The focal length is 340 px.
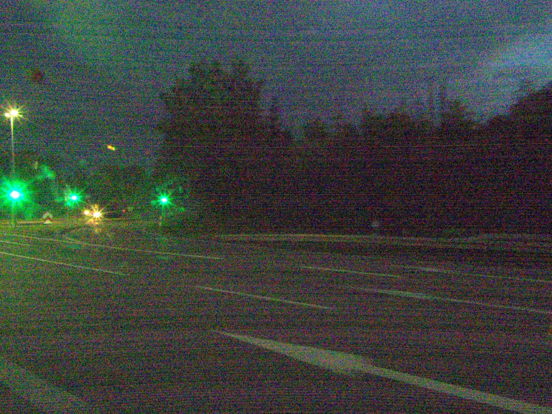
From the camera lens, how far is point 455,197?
14.8 metres

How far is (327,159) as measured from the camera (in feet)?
66.5

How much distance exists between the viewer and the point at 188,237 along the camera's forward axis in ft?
67.7

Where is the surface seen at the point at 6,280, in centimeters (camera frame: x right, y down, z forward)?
(-604, 158, 787)

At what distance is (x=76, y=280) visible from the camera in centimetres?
785

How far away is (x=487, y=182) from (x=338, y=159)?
7.20 meters

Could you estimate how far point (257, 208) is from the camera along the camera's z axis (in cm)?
2304

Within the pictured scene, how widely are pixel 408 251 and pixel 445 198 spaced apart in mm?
2926

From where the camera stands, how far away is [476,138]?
53.2ft

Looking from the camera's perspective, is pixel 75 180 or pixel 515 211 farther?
pixel 75 180

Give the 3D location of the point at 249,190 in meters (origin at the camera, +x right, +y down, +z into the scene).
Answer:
(-1.86, -1.12, 24.04)

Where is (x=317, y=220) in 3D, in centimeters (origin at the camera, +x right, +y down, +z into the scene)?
(249, 75, 2000)

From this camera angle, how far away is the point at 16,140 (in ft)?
113

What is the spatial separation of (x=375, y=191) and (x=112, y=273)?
12839 millimetres

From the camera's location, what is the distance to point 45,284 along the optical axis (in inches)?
292

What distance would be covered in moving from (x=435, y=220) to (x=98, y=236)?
18.7m

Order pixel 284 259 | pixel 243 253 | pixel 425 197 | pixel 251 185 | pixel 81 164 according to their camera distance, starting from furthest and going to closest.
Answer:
pixel 81 164 > pixel 251 185 > pixel 425 197 > pixel 243 253 > pixel 284 259

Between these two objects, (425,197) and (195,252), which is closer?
(195,252)

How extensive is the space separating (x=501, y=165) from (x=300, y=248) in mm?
9343

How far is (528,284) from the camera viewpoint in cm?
736

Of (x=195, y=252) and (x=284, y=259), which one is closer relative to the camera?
(x=284, y=259)

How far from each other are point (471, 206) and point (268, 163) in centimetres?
1374

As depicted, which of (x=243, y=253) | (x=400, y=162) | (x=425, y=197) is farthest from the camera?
(x=400, y=162)
